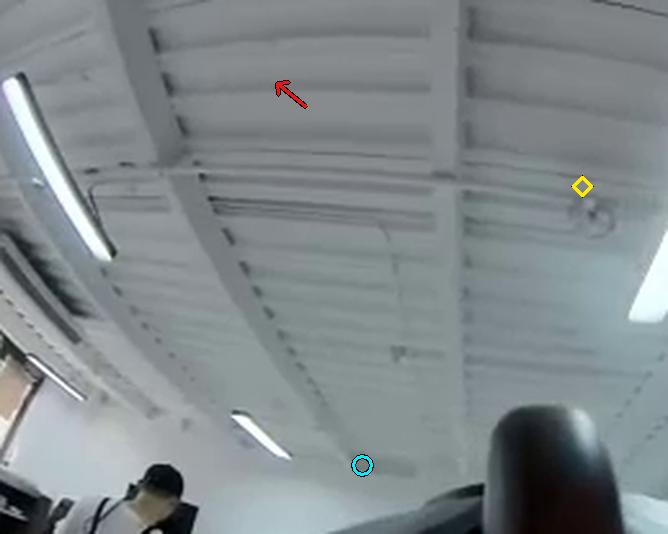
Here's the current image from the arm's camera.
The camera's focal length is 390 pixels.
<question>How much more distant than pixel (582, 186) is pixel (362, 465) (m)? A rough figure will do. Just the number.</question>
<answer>3.2</answer>
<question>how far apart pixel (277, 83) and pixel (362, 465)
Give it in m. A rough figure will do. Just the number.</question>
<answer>4.4</answer>
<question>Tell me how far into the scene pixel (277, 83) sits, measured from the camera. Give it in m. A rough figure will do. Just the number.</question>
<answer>1.8</answer>
